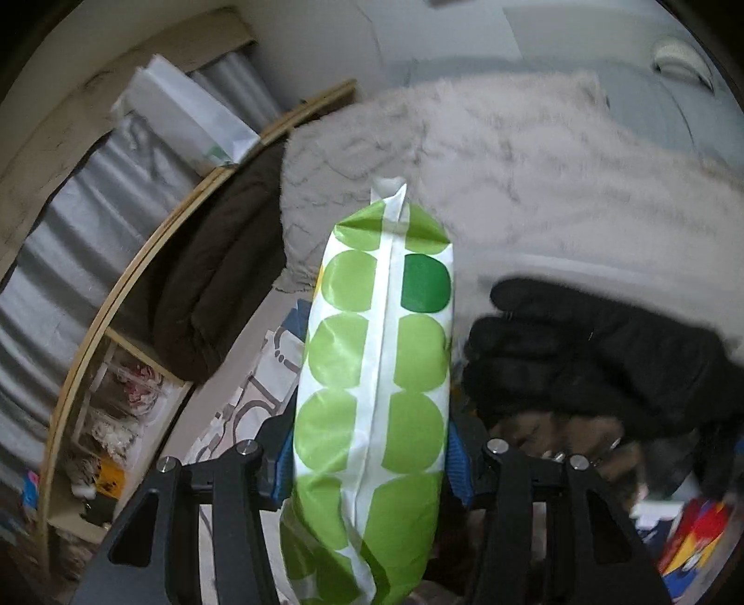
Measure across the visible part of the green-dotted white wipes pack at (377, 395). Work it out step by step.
Actual size ≈ 5.0 cm
Opposite edges: (298, 384), (448, 405)
Apparent size = √((448 − 298)² + (405 − 384)²) = 151 px
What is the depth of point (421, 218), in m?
0.11
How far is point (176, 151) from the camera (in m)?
0.54
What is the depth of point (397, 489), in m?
0.08
